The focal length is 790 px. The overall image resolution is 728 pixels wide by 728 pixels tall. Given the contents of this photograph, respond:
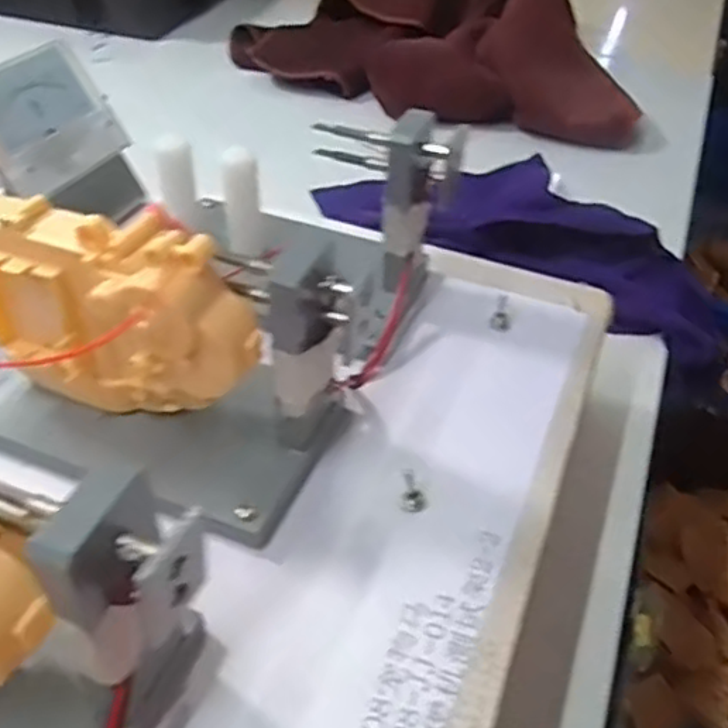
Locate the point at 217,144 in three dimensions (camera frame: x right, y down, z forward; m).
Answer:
(-0.118, -0.178, 0.637)

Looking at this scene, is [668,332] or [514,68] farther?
[514,68]

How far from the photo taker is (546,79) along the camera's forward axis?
0.609m

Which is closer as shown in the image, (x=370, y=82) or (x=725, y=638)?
(x=370, y=82)

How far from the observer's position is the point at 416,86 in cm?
62.9

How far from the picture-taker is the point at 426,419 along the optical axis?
0.299m

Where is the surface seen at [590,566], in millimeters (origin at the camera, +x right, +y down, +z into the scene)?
(96, 86, 338)

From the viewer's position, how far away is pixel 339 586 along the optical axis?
0.247 m

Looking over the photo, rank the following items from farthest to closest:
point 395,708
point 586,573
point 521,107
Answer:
1. point 521,107
2. point 586,573
3. point 395,708

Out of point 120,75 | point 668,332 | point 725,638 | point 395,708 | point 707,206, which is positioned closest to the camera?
point 395,708

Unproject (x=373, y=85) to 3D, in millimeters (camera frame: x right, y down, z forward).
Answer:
(8, -230, 644)

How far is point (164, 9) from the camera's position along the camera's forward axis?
0.744 metres

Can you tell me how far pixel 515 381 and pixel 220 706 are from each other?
16.3cm

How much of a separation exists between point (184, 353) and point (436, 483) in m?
0.099

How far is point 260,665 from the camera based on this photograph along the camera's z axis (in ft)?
0.750

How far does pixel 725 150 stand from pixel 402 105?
1143mm

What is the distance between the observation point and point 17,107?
34.3 cm

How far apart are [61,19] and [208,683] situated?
2.268 feet

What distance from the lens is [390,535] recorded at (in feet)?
0.858

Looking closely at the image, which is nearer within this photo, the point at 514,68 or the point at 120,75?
the point at 514,68

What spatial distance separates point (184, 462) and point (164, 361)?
4.2cm

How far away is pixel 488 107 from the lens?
2.000ft

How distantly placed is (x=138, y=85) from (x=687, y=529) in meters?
0.837
